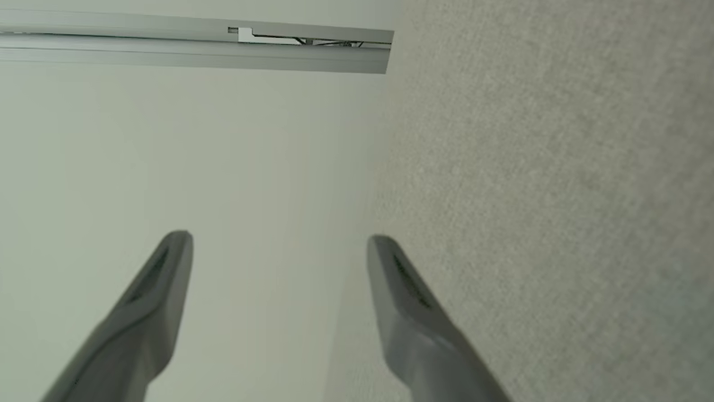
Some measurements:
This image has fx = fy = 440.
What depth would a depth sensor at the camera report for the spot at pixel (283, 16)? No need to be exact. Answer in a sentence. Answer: Relative to the camera, the spot at pixel (283, 16) sits at a depth of 63 cm.
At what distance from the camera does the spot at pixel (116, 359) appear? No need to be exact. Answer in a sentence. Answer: From the lens, the spot at pixel (116, 359) is about 7 cm away.
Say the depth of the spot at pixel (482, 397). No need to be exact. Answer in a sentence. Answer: The spot at pixel (482, 397) is at a depth of 7 cm.
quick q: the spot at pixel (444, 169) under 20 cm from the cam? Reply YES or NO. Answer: NO.
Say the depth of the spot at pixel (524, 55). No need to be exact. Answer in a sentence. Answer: Looking through the camera, the spot at pixel (524, 55) is about 19 cm away.
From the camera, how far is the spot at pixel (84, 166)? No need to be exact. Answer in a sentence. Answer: The spot at pixel (84, 166) has a depth from the camera of 69 cm.
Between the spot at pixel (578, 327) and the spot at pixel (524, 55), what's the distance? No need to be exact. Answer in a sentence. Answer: The estimated distance from the spot at pixel (524, 55) to the spot at pixel (578, 327) is 11 cm.
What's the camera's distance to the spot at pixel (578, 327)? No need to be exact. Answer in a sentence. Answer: Along the camera's viewing axis, the spot at pixel (578, 327) is 16 cm out.
